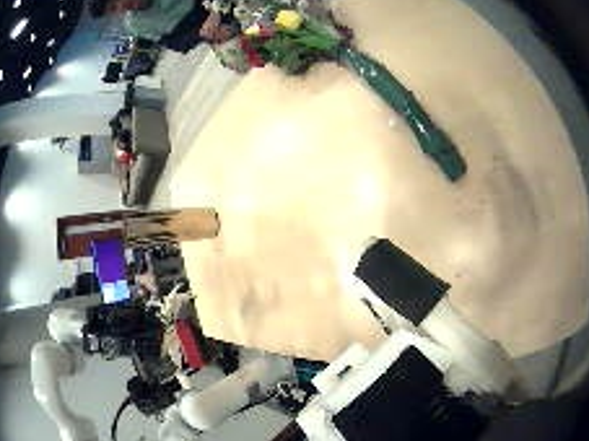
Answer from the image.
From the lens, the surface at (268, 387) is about 42.0 cm away.
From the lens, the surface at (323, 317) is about 38.4 cm away.
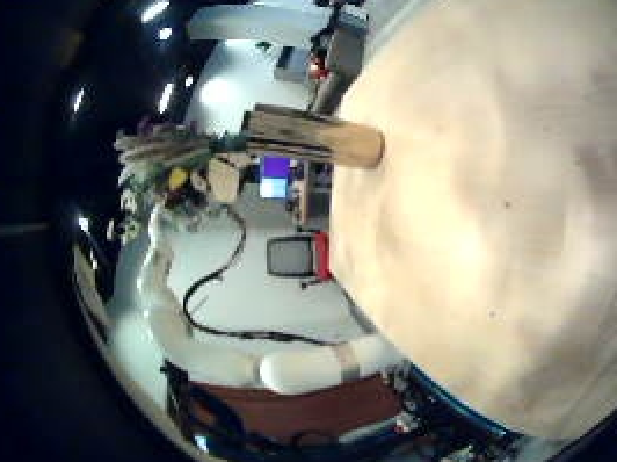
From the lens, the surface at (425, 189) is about 21.8 cm away.
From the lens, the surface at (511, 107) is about 6.4 cm away.
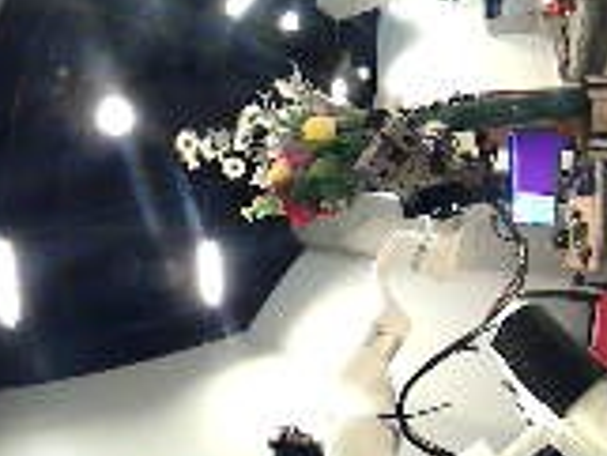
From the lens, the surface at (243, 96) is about 328.5 cm away.
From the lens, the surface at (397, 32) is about 406.1 cm away.
